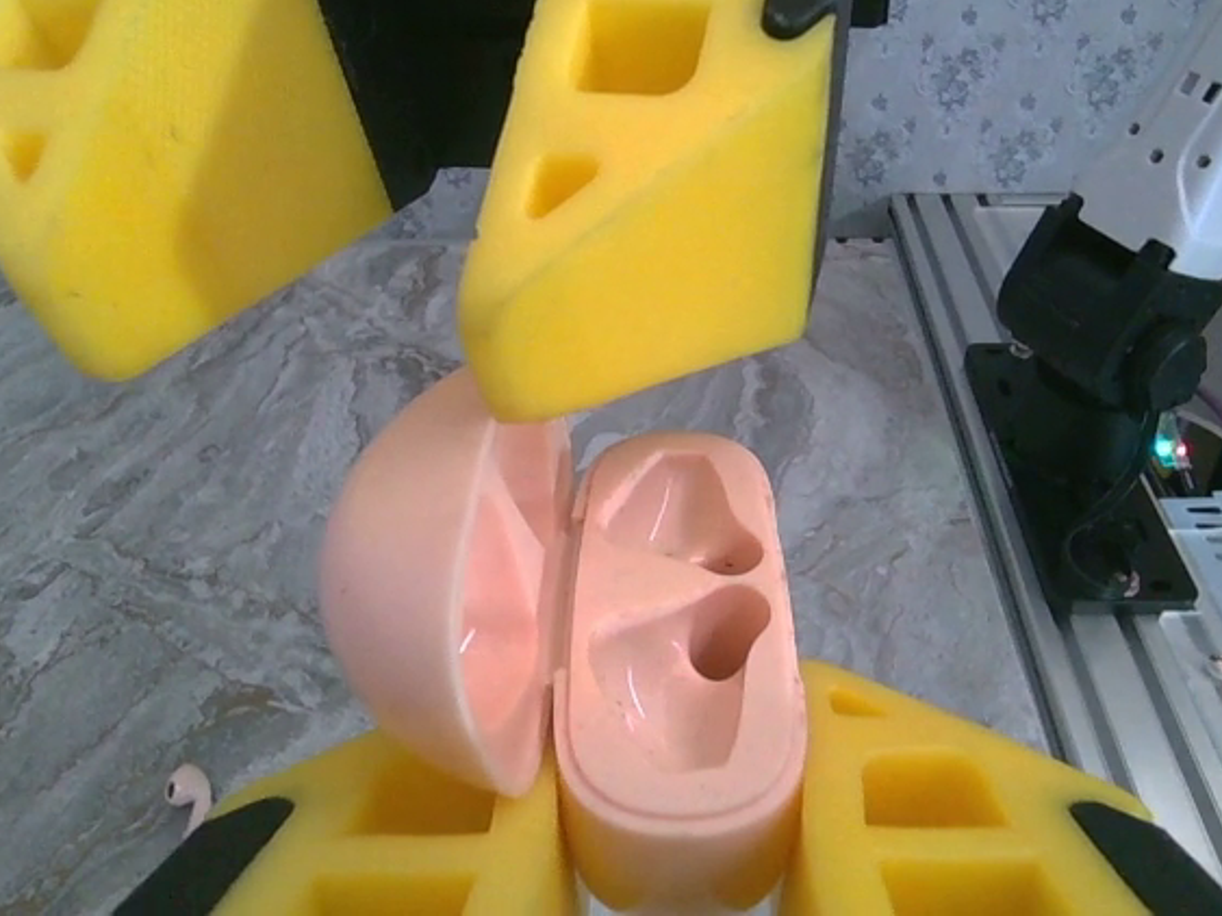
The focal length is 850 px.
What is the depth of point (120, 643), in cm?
40.3
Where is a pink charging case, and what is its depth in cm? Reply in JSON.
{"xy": [493, 602], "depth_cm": 6.0}
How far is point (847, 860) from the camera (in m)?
0.054
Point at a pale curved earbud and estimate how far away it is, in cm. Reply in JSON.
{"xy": [189, 786], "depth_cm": 34.6}
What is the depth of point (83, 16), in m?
0.067
